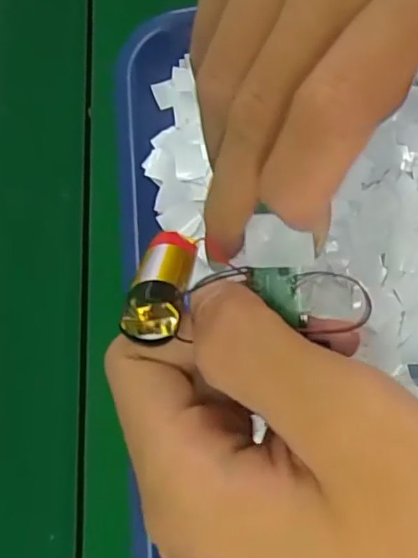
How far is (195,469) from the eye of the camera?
0.430 ft

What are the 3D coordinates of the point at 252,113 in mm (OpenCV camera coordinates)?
(11, -41, 130)

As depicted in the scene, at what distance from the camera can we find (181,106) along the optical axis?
1.018 feet

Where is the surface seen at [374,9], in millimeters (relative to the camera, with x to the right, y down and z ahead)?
(38, -62, 112)

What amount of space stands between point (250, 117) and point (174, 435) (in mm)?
77

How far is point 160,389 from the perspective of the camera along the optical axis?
0.488 ft

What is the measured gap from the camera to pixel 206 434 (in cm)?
13.8

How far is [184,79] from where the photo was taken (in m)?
0.308

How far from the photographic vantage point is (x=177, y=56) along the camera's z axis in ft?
1.012

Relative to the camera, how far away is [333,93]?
0.108m

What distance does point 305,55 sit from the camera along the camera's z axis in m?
0.119

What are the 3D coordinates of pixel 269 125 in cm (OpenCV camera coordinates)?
(1.5, -3.8, 12.7)

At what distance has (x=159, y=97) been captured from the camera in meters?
0.308
